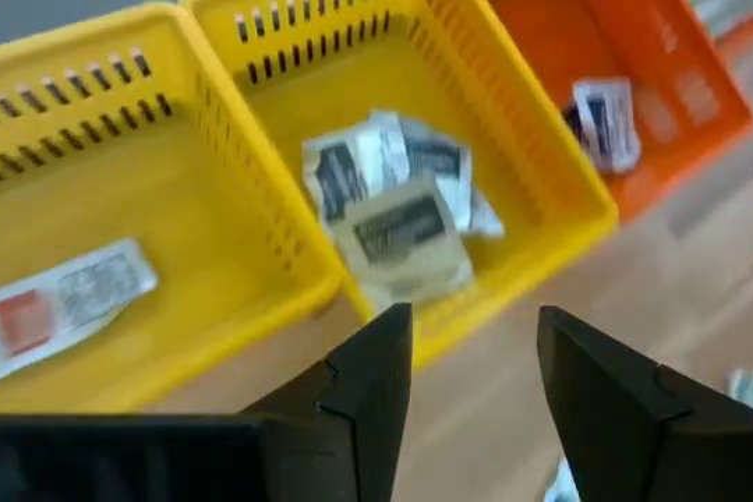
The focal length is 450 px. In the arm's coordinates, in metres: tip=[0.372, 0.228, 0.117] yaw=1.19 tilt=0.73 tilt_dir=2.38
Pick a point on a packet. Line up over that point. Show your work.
Packet: at (57, 306)
Where the gripper would land: (421, 354)
Error right in the picture: about -0.127 m
Error up in the picture: about 0.018 m
Picture right, in the arm's axes = (cos(yaw), sin(yaw)) = (cos(1.19), sin(1.19)) = (0.372, 0.928)
Picture up, in the arm's axes = (-sin(yaw), cos(yaw)) = (-0.928, 0.372)
Move = error right * picture right + error up * picture up = -0.127 * (0.372, 0.928) + 0.018 * (-0.928, 0.372) = (-0.064, -0.111) m
Goal = tip + move = (0.372, 0.228) + (-0.064, -0.111) = (0.308, 0.117) m
Length of the move = sqrt((-0.064)^2 + (-0.111)^2) = 0.128 m
Lined up to begin with (within 0.02 m)? 0.128 >= 0.02, so no
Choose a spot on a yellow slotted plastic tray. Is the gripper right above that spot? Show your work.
Yellow slotted plastic tray: at (131, 154)
Where the gripper would land: (421, 354)
Error right in the picture: about -0.113 m
Error up in the picture: about 0.082 m
Picture right, in the arm's axes = (cos(yaw), sin(yaw)) = (cos(1.19), sin(1.19)) = (0.372, 0.928)
Picture up, in the arm's axes = (-sin(yaw), cos(yaw)) = (-0.928, 0.372)
Move = error right * picture right + error up * picture up = -0.113 * (0.372, 0.928) + 0.082 * (-0.928, 0.372) = (-0.118, -0.074) m
Goal = tip + move = (0.372, 0.228) + (-0.118, -0.074) = (0.254, 0.154) m
Length of the move = sqrt((-0.118)^2 + (-0.074)^2) = 0.139 m
Lined up (within 0.02 m)? 0.139 >= 0.02, so no
